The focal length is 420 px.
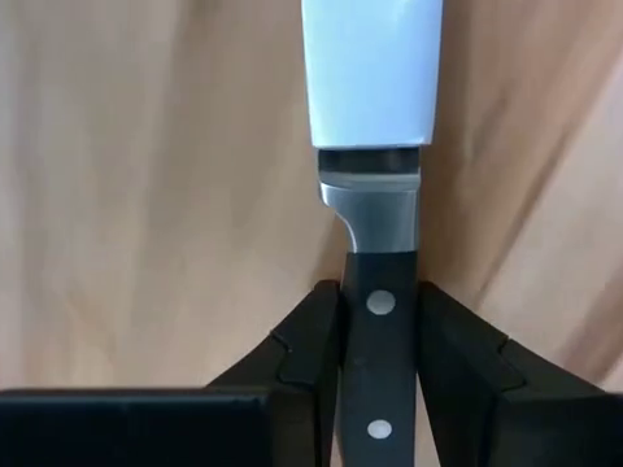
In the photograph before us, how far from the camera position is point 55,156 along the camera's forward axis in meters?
0.087

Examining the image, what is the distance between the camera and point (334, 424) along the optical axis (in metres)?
0.100

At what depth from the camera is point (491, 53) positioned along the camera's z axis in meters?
0.071

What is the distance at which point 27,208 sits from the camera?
0.093m

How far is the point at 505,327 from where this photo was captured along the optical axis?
96mm

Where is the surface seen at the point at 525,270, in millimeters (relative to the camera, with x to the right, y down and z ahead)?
(47, 8, 89)

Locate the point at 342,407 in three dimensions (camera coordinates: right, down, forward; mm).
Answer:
(7, 38, 92)

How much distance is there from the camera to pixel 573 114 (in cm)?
7.4

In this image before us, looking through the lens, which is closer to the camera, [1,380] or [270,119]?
[270,119]

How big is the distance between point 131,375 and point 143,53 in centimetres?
8.0

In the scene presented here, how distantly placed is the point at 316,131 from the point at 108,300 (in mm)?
66

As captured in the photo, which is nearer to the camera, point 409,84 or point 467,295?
point 409,84

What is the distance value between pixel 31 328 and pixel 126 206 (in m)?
0.046

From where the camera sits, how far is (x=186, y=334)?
104 millimetres

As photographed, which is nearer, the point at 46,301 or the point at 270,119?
the point at 270,119

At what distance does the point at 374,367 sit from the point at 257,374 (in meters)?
0.033

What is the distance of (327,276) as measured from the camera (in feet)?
0.305
